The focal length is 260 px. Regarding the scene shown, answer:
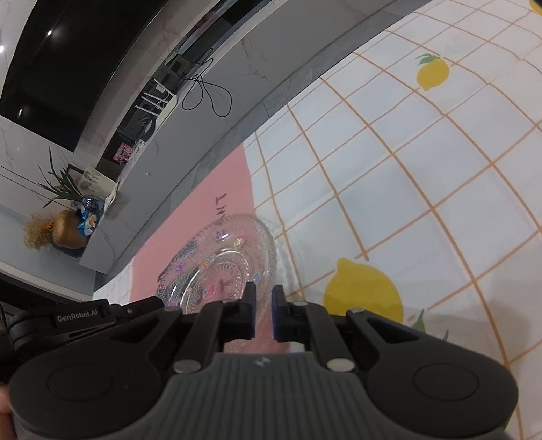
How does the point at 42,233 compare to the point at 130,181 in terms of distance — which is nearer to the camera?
the point at 130,181

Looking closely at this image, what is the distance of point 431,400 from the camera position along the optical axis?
38mm

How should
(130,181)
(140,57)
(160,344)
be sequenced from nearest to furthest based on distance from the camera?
(160,344) < (140,57) < (130,181)

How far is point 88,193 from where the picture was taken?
60.33 inches

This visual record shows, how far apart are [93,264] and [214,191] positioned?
2.203m

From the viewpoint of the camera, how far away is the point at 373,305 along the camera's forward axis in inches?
5.26

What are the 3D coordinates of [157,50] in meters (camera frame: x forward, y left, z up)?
(1.063, 0.582, 0.892)

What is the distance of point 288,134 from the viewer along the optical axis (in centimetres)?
24.7

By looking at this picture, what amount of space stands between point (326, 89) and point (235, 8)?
124.7cm

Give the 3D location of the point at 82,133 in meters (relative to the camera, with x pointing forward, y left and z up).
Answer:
(1.267, 1.171, 0.559)

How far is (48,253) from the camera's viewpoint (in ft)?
5.653

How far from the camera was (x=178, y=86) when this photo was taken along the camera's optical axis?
1.212m

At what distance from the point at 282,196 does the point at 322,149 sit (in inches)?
2.01

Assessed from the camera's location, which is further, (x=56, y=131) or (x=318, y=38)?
(x=56, y=131)

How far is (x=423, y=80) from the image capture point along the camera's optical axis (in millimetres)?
160

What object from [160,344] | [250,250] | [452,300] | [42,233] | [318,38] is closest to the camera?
[160,344]

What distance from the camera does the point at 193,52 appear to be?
44.81 inches

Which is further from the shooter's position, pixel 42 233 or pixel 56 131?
pixel 42 233

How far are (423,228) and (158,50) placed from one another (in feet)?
4.777

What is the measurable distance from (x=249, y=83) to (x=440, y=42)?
108.4 cm

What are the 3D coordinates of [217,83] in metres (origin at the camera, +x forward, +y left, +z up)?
(1.066, 0.241, 0.623)

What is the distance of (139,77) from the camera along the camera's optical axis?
1.146m

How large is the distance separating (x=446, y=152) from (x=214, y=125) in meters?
1.239
